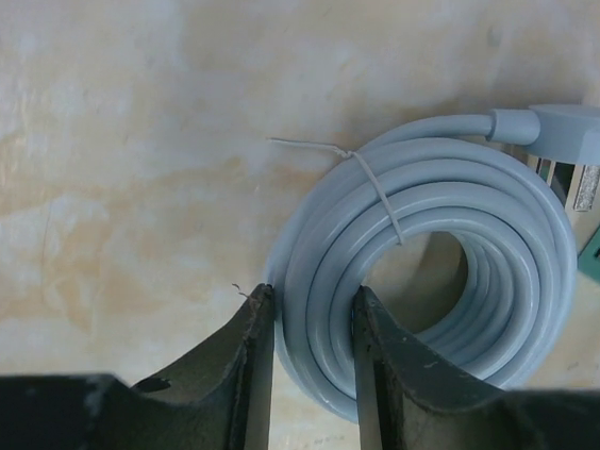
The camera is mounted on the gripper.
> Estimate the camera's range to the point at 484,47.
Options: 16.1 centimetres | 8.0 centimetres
16.1 centimetres
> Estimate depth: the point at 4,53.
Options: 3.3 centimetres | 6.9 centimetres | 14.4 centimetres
14.4 centimetres
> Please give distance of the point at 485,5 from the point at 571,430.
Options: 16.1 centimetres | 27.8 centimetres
16.1 centimetres
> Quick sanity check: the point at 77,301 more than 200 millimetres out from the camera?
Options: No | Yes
No
